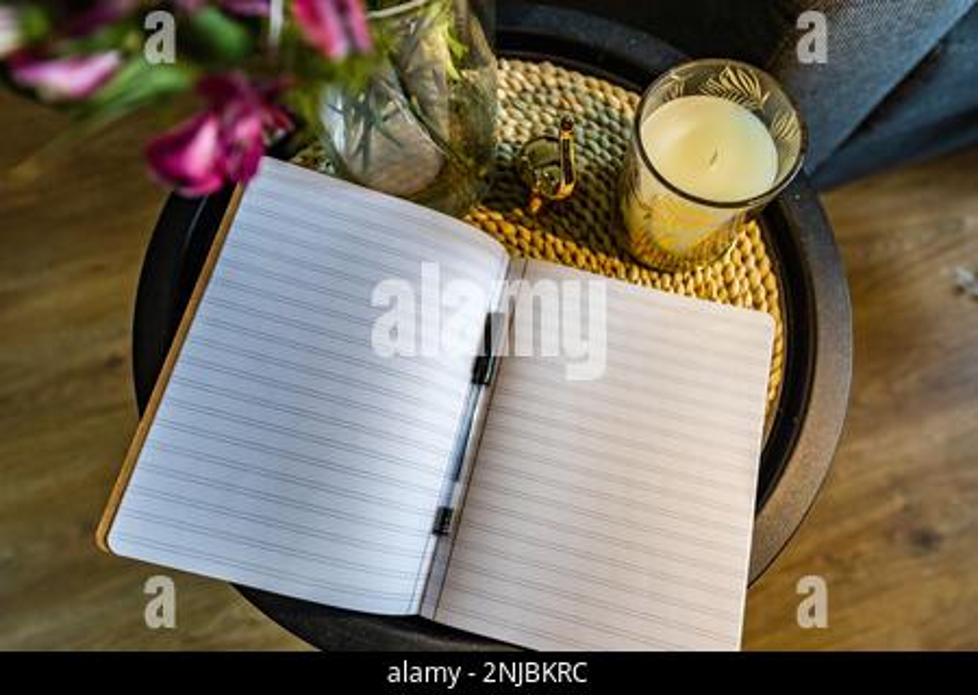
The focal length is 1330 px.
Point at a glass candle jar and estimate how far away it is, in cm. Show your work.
Pixel: (705, 161)
Opposite edges: (644, 261), (761, 70)
Apparent size = sqrt((761 - 644)**2 + (261 - 70)**2) = 224 px
Actual size ~ 10.7 cm
Distance = focal length * actual size / apparent size = 1330 * 10.7 / 224 = 63.5 cm
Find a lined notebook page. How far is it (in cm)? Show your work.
Pixel: (309, 402)
Opposite edges: (257, 585), (366, 194)
Apparent size = sqrt((366 - 257)**2 + (585 - 194)**2) = 406 px
Actual size ~ 18.3 cm
Distance = focal length * actual size / apparent size = 1330 * 18.3 / 406 = 59.9 cm
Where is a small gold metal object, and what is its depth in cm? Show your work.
Pixel: (548, 166)
Opposite edges: (535, 213), (566, 116)
Apparent size = sqrt((566 - 535)**2 + (213 - 116)**2) = 102 px
Actual size ~ 5.3 cm
Distance = focal length * actual size / apparent size = 1330 * 5.3 / 102 = 69.1 cm
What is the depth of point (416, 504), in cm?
60.3
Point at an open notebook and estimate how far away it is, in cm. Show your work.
Pixel: (437, 439)
Opposite edges: (164, 368), (750, 504)
Apparent size = sqrt((750 - 164)**2 + (504 - 368)**2) = 602 px
Actual size ~ 27.6 cm
Distance = focal length * actual size / apparent size = 1330 * 27.6 / 602 = 61.0 cm
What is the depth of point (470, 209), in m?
0.69
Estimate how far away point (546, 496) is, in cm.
61.7
